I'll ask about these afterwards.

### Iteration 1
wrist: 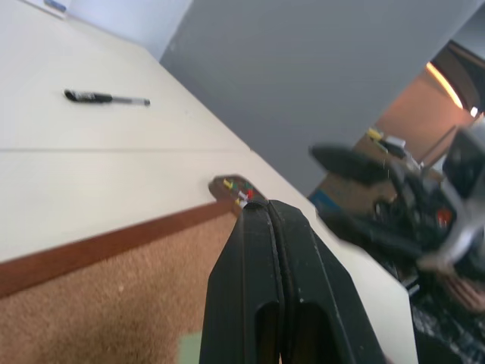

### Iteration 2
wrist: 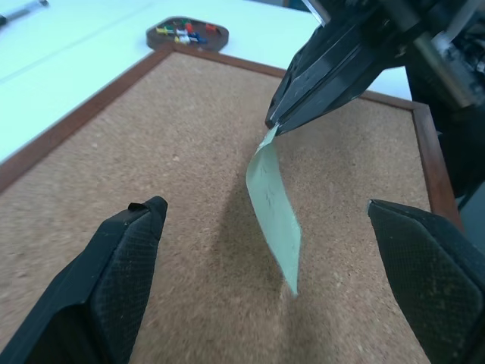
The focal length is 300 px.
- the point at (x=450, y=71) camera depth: 120 millimeters.
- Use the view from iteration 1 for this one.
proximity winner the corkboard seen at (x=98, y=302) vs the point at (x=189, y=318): The corkboard seen at (x=98, y=302).
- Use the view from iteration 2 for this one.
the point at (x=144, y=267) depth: 84 millimeters.
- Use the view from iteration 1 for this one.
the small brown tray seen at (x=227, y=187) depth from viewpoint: 371 millimeters.
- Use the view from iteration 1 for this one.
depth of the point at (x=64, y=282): 153 millimeters.
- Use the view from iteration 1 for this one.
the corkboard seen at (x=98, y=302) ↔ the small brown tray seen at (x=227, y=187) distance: 230 millimeters.
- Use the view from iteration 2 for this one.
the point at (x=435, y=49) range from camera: 118 millimeters.
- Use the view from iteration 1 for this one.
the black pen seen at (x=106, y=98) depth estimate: 367 millimeters.
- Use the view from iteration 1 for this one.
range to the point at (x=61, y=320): 139 millimeters.
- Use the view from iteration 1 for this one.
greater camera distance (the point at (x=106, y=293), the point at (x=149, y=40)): The point at (x=149, y=40).
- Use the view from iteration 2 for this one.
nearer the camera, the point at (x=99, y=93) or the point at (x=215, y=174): The point at (x=215, y=174).
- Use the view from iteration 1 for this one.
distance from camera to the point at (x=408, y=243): 197 millimeters.
